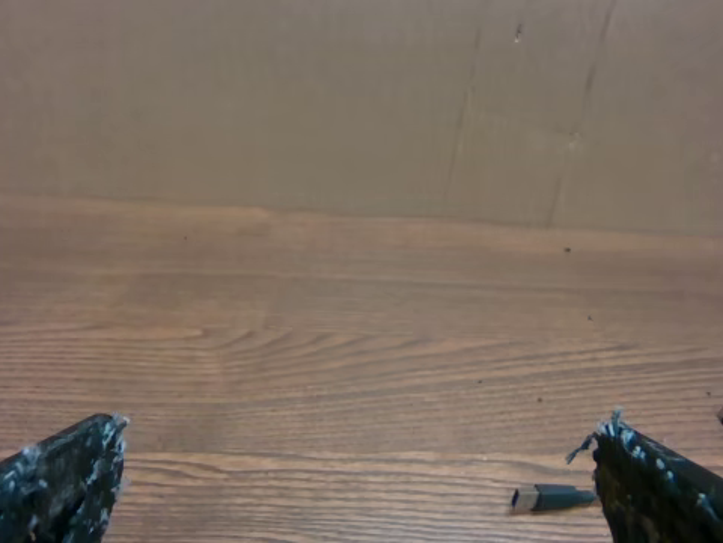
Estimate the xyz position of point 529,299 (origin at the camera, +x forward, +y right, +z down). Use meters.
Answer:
(0.483, 0.167, 0.028)

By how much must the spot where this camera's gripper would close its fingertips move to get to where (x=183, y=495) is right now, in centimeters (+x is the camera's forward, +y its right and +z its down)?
(17.3, -9.8, 8.9)

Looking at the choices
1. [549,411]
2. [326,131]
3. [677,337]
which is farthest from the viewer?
[326,131]

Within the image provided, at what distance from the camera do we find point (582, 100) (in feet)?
1.909

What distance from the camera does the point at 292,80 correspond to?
55.3cm

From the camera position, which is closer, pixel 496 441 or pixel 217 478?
pixel 217 478

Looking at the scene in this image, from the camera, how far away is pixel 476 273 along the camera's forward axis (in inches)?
20.49

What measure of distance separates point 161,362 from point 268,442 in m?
0.111

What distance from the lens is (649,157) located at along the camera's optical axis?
62.0cm

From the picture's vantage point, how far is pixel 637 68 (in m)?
0.568

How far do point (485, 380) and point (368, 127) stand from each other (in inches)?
13.44

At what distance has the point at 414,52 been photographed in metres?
0.546

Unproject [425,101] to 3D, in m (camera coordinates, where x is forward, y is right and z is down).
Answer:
(0.572, 0.075, -0.199)

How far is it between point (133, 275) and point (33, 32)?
0.963ft

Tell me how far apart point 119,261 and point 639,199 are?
0.637 meters

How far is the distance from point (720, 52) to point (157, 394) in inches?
27.35

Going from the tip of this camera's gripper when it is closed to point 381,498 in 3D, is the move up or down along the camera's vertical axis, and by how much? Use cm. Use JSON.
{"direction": "down", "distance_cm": 9.5}

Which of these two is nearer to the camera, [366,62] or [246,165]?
[366,62]

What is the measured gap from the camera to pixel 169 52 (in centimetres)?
53.1

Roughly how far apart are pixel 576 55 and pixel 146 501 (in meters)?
0.597

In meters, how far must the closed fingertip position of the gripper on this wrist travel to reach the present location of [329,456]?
0.220

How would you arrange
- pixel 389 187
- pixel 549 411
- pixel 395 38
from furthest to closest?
pixel 389 187 → pixel 395 38 → pixel 549 411

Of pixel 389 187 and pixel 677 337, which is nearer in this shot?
pixel 677 337

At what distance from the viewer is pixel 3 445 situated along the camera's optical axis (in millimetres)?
286

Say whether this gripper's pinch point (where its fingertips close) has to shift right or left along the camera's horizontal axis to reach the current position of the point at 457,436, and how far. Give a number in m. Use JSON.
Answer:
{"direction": "right", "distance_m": 0.063}

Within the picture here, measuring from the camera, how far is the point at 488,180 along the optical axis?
62.2 centimetres

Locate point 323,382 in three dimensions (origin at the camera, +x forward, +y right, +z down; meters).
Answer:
(0.356, -0.028, 0.080)
